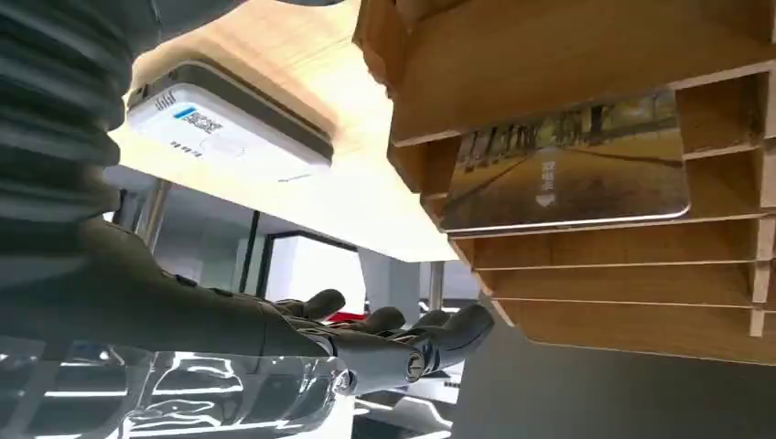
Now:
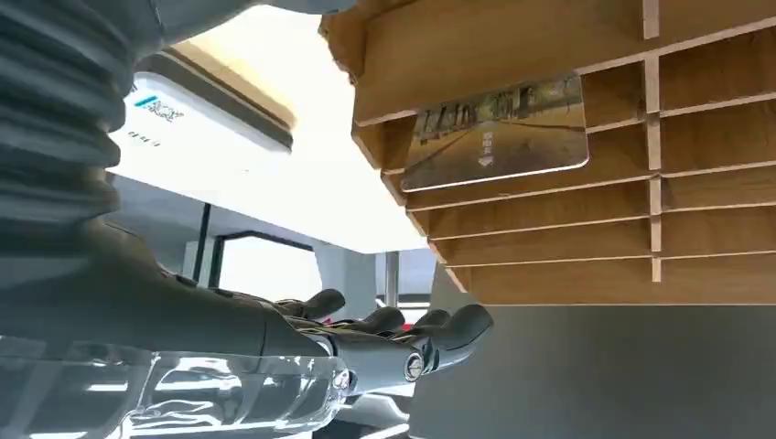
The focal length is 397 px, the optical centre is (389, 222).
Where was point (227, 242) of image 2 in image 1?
[276, 241]
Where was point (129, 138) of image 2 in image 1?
[172, 148]
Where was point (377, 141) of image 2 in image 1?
[417, 160]
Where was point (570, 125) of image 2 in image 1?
[661, 158]
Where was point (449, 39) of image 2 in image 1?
[504, 46]
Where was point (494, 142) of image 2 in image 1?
[557, 175]
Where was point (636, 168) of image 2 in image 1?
[741, 204]
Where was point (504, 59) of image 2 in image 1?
[572, 71]
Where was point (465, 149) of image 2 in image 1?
[519, 182]
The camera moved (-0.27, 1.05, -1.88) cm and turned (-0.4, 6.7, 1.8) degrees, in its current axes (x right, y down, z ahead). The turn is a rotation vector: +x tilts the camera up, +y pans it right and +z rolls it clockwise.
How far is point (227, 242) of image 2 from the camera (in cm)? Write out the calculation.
Same point in image 1: (276, 241)
Lens distortion: small
Without the rotation = (276, 241) rotated by (0.4, -6.7, -1.8) degrees = (225, 243)
Disparity in x = 225 − 227 = -2 px, too small to triangulate
Depth by eye ≈ 253.0 cm
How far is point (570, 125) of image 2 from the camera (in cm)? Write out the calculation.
Same point in image 1: (661, 158)
Lens distortion: small
Without the rotation = (661, 158) rotated by (0.4, -6.7, -1.8) degrees = (596, 152)
Disparity in y = 152 − 125 = 27 px
Pixels from centre = 152 − 222 = -70 px
Depth = (focal length × move down − pixels from centre × move ahead) / disparity = (397 × 1.05 − (-70) × (-1.88)) / 27 = (416.85 − 131.6) / 27 = 285.25 / 27 = 10.6 cm
